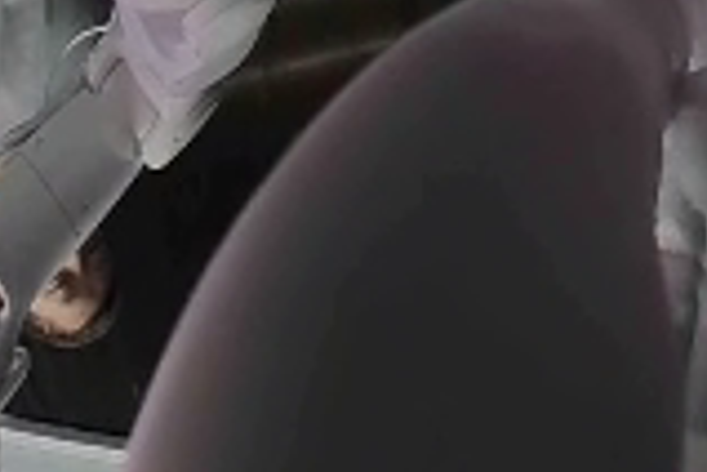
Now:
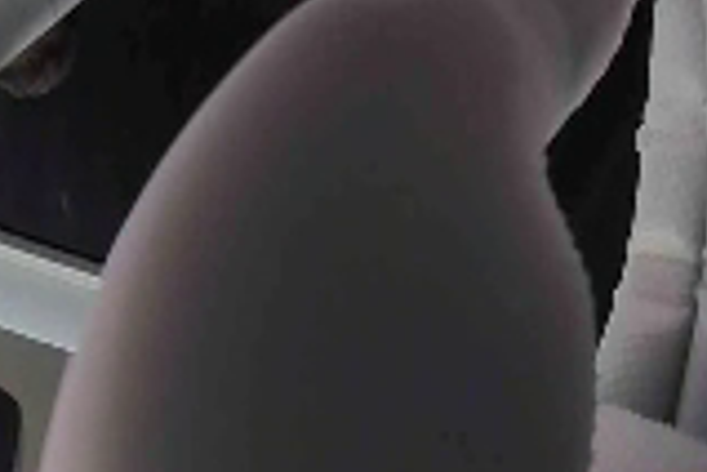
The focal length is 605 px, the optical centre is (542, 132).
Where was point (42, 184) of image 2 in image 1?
[111, 379]
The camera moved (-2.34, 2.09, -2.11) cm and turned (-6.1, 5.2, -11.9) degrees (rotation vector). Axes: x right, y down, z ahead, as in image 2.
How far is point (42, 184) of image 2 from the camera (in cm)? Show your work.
Same point in image 1: (111, 379)
Lens distortion: too large to triangulate
Depth ≈ 127.2 cm
